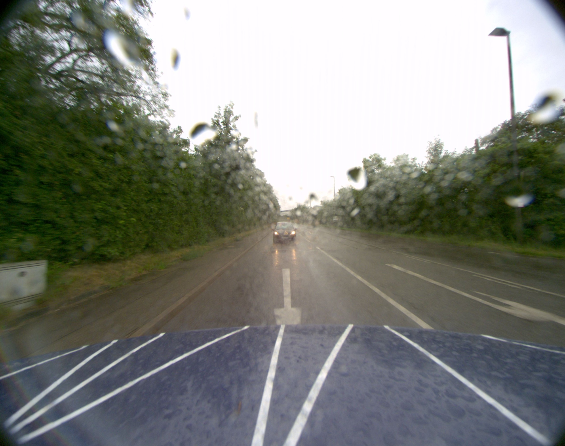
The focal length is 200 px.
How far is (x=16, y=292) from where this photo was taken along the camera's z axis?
11.1ft

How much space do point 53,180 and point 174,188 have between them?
380cm

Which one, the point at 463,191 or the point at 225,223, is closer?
the point at 463,191

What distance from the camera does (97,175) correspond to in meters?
5.41

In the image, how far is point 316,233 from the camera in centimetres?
2276

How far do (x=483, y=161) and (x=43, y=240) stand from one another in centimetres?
1734

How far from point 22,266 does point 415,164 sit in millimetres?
26182

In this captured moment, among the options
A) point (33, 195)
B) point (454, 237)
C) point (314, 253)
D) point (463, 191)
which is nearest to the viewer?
point (33, 195)

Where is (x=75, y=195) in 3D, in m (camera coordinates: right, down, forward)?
(-5.27, -0.70, 5.15)

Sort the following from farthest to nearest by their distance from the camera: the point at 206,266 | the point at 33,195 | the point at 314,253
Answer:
1. the point at 314,253
2. the point at 206,266
3. the point at 33,195

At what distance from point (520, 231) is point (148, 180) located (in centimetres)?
1616

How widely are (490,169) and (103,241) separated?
15.4 metres

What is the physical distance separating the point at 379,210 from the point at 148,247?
22680 millimetres

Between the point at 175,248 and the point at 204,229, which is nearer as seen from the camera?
the point at 175,248

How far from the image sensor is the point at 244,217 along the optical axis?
84.6ft

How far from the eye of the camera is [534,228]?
370 inches

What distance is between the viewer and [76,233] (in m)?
5.09

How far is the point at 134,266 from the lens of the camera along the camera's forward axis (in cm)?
673

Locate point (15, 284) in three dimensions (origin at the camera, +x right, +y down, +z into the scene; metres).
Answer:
(-4.46, 1.03, 3.37)

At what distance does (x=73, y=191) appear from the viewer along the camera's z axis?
18.0 ft

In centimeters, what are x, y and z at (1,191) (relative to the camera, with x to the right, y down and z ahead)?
(-523, -58, 377)

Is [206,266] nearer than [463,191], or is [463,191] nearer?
[206,266]

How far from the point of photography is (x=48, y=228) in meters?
4.48
